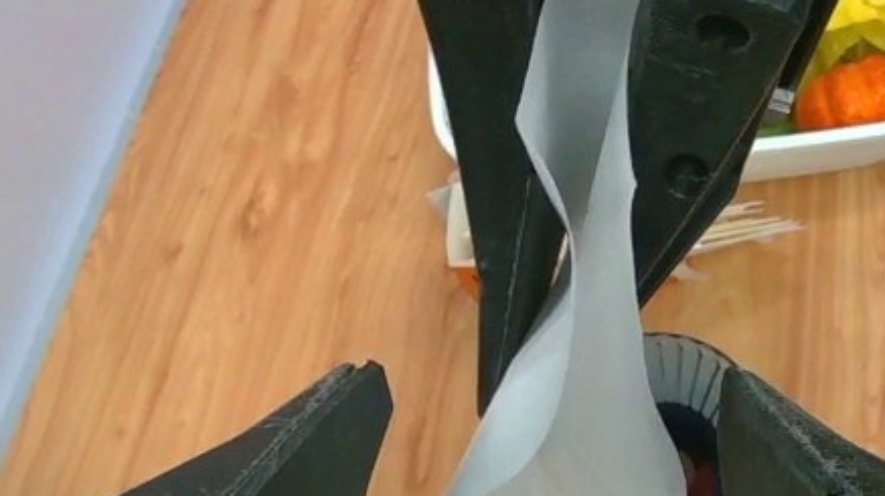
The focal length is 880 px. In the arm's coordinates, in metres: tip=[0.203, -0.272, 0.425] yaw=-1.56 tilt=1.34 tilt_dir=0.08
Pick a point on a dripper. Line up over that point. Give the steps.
Dripper: pixel (693, 397)
Where the gripper would land: (542, 386)
Gap right in the picture ≈ 0.000 m
Gap up in the picture ≈ 0.078 m
Picture right, in the arm's axes = (cos(yaw), sin(yaw)) = (cos(-1.56), sin(-1.56)) = (0.011, -1.000)
Picture up, in the arm's axes = (-sin(yaw), cos(yaw)) = (1.000, 0.011)
Move = gap right × picture right + gap up × picture up = 0.000 × (0.011, -1.000) + 0.078 × (1.000, 0.011) = (0.078, 0.001) m
New position = tip + move = (0.203, -0.272) + (0.078, 0.001) = (0.281, -0.271) m
Distance to move = √(0.078² + 0.001²) = 0.078 m
Lined up to begin with (within 0.02 m)? 0.078 ≥ 0.02, so no
